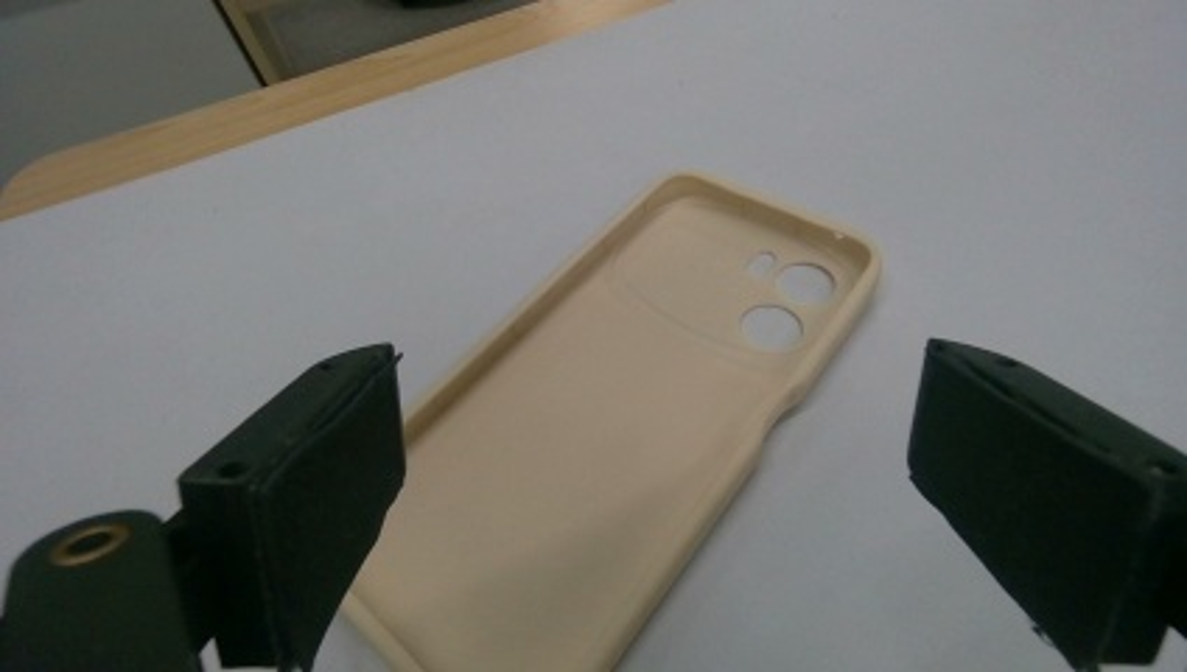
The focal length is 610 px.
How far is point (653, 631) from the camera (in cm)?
13.5
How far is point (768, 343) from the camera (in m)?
0.179
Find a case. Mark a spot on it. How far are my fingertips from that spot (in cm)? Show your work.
Where the fingertips would meet: pixel (646, 376), depth ≈ 11.4 cm
Case: pixel (631, 421), depth ≈ 16.8 cm
Ahead = object depth − fingertip depth = 16.8 − 11.4 = 5.4 cm
Right of the fingertips ≈ 0.0 cm
Down from the fingertips ≈ 1.6 cm
Total distance = √(ahead² + right² + down²) = √(5.4² + 0.0² + 1.6²) = 5.6 cm
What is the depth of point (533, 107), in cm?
27.0
